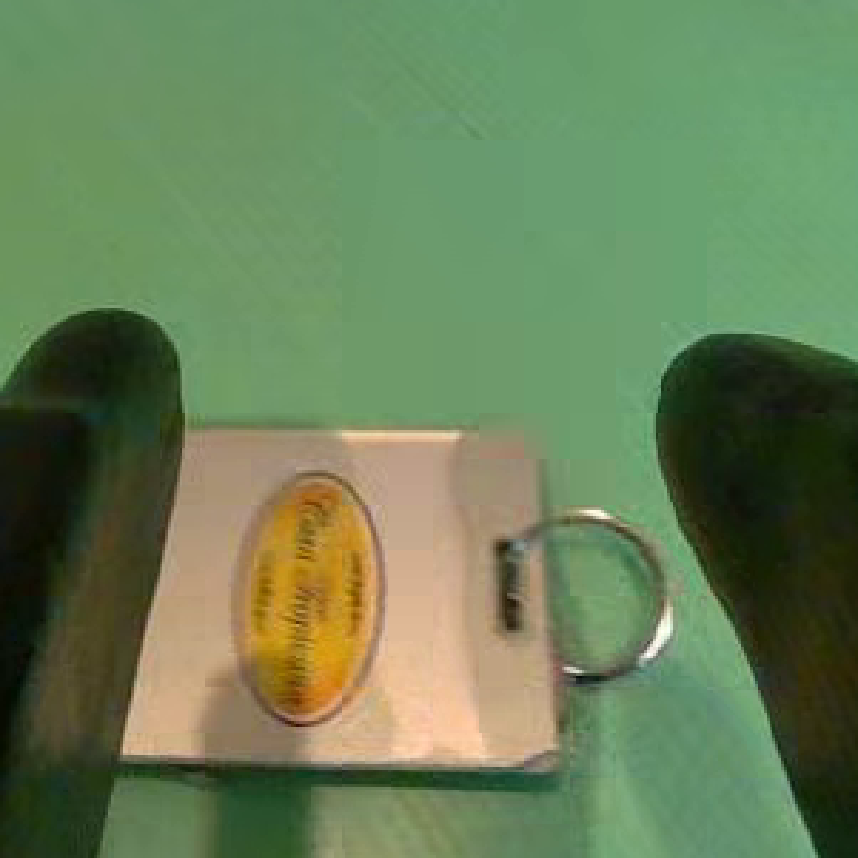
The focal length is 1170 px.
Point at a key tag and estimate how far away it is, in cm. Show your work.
Location: (337, 597)
Endpoints: (396, 767), (401, 430)
Size in the image = sqrt((401 - 396)^2 + (767 - 430)^2) = 337 px
True size ≈ 5.2 cm
Depth = focal length * true size / size in the image = 1170 * 5.2 / 337 = 18.1 cm
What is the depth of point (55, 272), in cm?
21.8
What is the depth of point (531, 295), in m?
0.209
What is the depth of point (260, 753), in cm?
16.5
